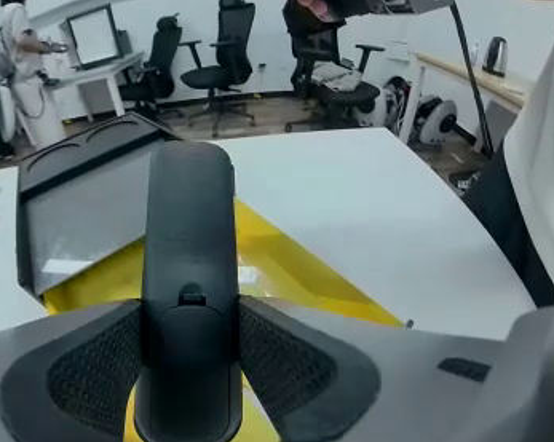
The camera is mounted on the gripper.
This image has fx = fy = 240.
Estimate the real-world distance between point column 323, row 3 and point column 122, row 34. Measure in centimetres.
They're about 272.5 cm apart.
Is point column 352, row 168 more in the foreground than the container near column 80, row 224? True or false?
False.
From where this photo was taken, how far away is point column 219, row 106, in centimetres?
Roughly 212.8 cm from the viewpoint.
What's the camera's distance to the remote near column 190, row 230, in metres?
Depth: 0.103 m.
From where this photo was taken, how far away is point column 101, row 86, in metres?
Around 2.000 m.
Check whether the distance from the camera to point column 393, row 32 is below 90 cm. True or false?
False.
